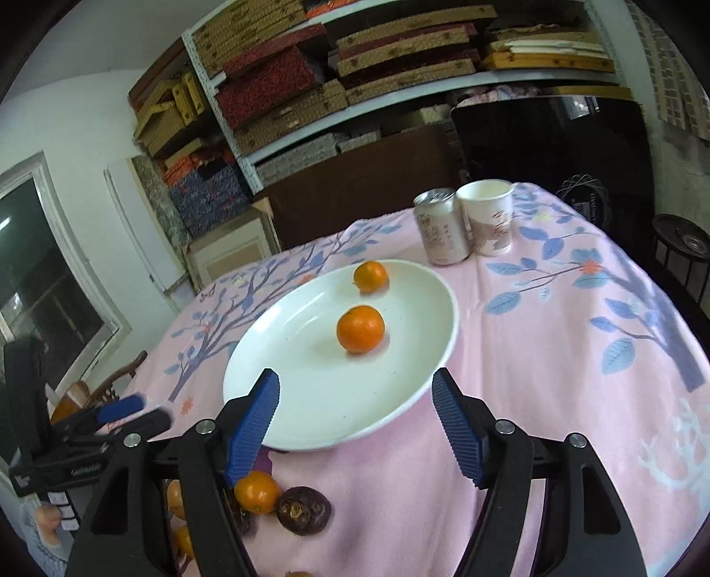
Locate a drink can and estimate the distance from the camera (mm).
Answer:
[442, 226], 318 mm

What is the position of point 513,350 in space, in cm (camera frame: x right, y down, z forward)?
(13.4, 5.0, 19.8)

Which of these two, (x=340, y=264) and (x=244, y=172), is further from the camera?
(x=244, y=172)

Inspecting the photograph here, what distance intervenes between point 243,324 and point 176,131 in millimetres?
1386

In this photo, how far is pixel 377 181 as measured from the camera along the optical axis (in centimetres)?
105.3

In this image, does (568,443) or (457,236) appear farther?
(457,236)

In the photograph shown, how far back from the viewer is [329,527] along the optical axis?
13.7cm

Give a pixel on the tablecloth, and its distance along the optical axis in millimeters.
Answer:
(555, 355), 169 millimeters

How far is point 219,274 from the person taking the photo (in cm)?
134.6

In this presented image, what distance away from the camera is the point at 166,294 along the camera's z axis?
4.210 ft

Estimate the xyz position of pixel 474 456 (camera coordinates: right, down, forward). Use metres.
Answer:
(0.036, 0.050, 0.064)

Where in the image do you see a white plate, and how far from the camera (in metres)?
(311, 399), 0.241 metres

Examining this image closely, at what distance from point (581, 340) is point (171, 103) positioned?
1823 millimetres

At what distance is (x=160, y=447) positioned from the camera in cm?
6.4

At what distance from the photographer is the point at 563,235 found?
0.905ft

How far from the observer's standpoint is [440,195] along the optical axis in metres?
0.326

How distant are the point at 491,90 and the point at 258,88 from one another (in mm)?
945

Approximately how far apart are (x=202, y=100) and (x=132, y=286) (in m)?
1.037

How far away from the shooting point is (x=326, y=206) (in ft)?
3.754

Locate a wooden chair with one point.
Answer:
[111,382]

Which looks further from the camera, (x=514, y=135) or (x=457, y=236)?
(x=514, y=135)

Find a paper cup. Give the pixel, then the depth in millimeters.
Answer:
(486, 215), 287 millimeters
